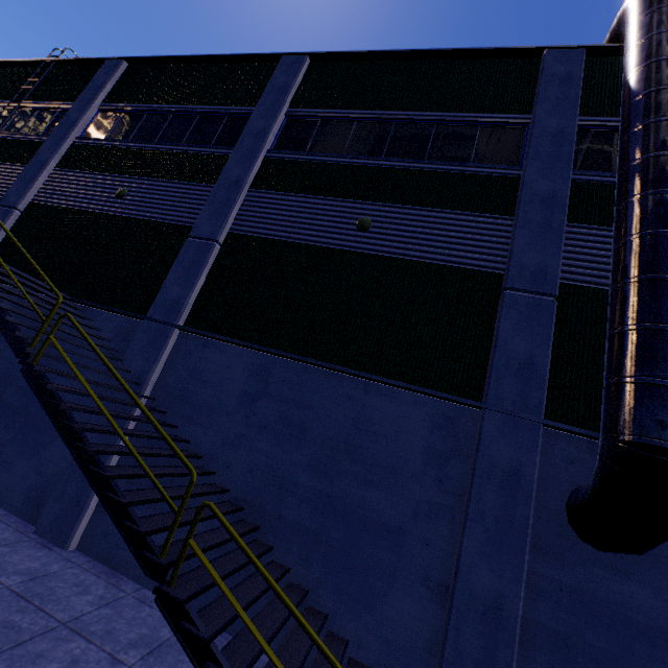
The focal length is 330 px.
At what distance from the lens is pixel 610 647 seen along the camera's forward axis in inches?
189

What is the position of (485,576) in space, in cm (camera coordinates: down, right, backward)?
(377, 236, -519)

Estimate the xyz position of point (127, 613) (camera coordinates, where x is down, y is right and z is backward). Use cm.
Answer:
(456, -337, -546)

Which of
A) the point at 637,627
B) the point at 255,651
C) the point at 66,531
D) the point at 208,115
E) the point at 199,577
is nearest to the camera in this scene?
the point at 255,651

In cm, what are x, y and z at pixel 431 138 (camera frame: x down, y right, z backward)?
(-531, 265, -907)

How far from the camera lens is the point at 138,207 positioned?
10.2 metres

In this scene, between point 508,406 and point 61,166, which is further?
point 61,166

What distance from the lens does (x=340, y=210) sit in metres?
8.66

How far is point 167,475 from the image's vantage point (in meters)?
5.42

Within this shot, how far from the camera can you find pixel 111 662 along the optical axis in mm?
4438

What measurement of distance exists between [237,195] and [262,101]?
3.77 m

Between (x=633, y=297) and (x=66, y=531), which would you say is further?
(x=66, y=531)

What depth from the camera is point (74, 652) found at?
14.4 ft

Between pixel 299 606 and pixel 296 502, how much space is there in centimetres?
160

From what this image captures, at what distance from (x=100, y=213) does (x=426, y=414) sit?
11.3m

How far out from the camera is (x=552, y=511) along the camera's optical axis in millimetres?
5496

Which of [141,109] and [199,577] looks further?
[141,109]

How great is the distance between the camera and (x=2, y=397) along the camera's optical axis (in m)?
8.57

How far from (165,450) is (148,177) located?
8.82 meters

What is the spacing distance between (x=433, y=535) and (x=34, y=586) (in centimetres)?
655

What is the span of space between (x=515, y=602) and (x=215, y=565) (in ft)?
14.6

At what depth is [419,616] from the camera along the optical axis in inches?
210

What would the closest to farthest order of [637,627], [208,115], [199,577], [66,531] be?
1. [199,577]
2. [637,627]
3. [66,531]
4. [208,115]
